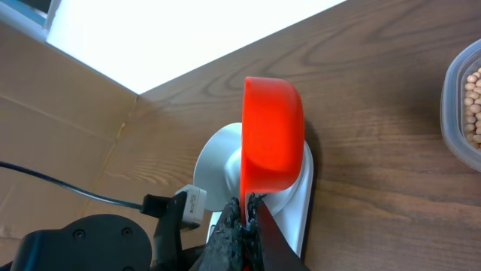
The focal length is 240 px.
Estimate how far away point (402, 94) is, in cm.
28.1
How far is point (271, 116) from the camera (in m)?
0.093
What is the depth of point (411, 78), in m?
0.282
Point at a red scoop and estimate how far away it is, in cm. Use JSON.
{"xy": [272, 135], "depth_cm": 9.1}
